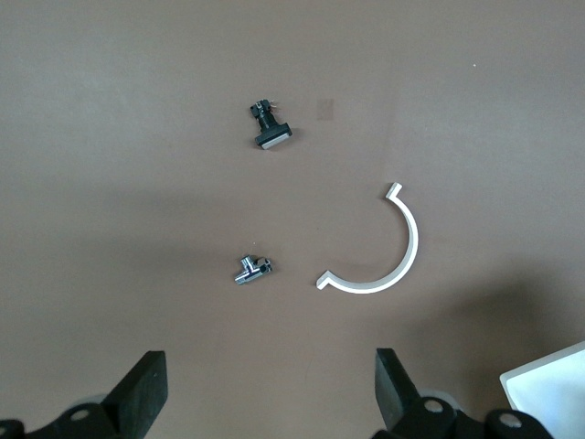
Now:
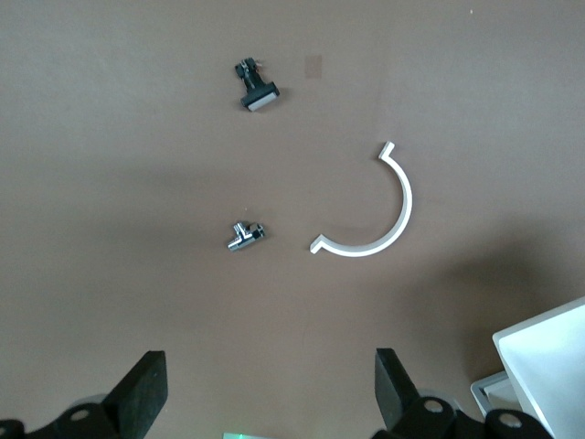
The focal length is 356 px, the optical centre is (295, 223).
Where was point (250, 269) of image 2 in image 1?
[256, 303]
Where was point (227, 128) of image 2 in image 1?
[239, 164]
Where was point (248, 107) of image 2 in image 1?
[261, 145]
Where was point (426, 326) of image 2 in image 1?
[431, 366]
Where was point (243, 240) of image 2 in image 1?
[250, 273]
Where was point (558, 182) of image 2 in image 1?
[559, 225]
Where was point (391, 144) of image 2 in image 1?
[399, 185]
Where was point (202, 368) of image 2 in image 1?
[202, 404]
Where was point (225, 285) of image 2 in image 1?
[230, 319]
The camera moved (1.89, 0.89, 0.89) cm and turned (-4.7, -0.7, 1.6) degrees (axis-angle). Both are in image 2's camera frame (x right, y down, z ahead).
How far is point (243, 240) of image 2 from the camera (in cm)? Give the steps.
Same point in image 1: (250, 273)
Lens distortion: small
Corrected for the turn = (250, 273) rotated by (4.7, 0.7, -1.6) degrees = (256, 245)
Disparity in x = 256 - 243 = 13 px
Pixels from centre = 256 - 295 = -39 px
Depth = (focal length * move right - pixels from centre * move ahead) / disparity = (356 * 1.89 - (-39) * 0.89) / 13 = (672.84 - (-34.71)) / 13 = 707.55 / 13 = 54.4 cm
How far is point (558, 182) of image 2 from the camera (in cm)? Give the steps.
Same point in image 1: (559, 225)
Lens distortion: small
Corrected for the turn = (559, 225) rotated by (4.7, 0.7, -1.6) degrees = (566, 188)
Disparity in x = 566 - 558 = 8 px, too small to triangulate
Estimated depth ≈ 50.7 cm
